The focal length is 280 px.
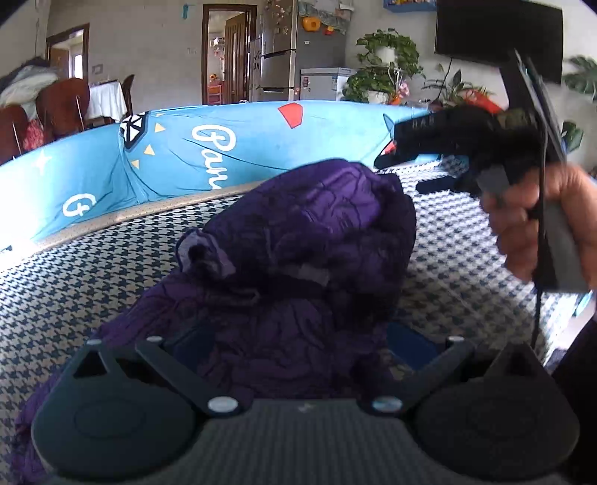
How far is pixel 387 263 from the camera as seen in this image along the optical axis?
0.797 feet

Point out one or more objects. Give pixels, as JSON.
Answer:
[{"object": "rumpled purple garment", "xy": [310, 239]}]

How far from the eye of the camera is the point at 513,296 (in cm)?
30.3

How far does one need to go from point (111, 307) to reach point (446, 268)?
0.437 meters

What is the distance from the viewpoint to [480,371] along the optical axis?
74 millimetres

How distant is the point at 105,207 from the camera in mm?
407

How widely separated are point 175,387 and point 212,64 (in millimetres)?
5053

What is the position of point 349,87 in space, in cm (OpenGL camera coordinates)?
(30.3, 115.9, -162.1)

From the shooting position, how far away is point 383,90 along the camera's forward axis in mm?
1540

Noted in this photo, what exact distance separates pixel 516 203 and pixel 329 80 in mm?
1993

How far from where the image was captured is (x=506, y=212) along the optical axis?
18.1 cm

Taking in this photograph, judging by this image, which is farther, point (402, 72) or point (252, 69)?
point (252, 69)

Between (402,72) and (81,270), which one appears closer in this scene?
(81,270)

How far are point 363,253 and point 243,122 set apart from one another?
40.3cm

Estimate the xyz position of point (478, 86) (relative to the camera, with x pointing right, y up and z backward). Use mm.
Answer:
(1085, 1071, -1239)

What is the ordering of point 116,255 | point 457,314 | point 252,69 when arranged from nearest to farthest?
1. point 457,314
2. point 116,255
3. point 252,69

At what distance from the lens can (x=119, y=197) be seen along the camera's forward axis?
0.414 m

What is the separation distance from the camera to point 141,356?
7.6cm
